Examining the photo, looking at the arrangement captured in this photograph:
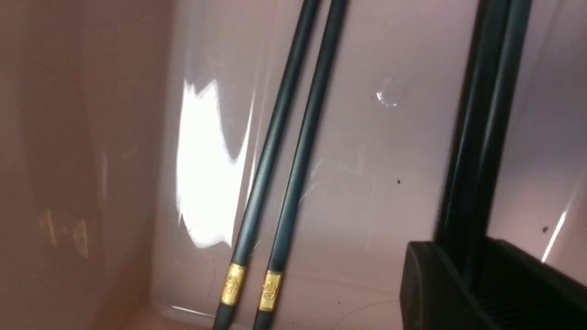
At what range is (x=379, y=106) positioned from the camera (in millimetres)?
160

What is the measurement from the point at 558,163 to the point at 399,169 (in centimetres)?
6.1

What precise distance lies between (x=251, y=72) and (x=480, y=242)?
100 mm

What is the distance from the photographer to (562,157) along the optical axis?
6.36 inches

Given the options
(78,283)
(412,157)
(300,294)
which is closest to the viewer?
(78,283)

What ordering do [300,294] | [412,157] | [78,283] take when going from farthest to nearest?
[300,294] → [412,157] → [78,283]

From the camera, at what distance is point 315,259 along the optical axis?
18.0cm

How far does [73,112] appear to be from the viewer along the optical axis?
0.12 metres

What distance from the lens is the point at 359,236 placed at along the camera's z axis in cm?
17.6

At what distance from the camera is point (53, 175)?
11.6cm

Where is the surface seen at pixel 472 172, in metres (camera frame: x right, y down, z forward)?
(0.046, 0.001, 0.109)

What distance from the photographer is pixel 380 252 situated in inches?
6.97

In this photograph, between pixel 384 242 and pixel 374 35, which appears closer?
pixel 374 35

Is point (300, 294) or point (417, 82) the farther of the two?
point (300, 294)

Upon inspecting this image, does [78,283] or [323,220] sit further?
[323,220]

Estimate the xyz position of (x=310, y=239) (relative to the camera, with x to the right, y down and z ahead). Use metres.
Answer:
(0.006, 0.030, 0.177)

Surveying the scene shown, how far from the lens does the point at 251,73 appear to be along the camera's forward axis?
0.16m

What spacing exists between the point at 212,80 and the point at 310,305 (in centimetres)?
10.6

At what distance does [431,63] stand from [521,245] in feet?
0.28

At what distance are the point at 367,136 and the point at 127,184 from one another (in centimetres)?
9.2

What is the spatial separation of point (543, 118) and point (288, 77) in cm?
9.8

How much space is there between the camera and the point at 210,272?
18.5 centimetres

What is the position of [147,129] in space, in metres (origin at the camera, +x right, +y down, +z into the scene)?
(-0.055, -0.015, 0.155)
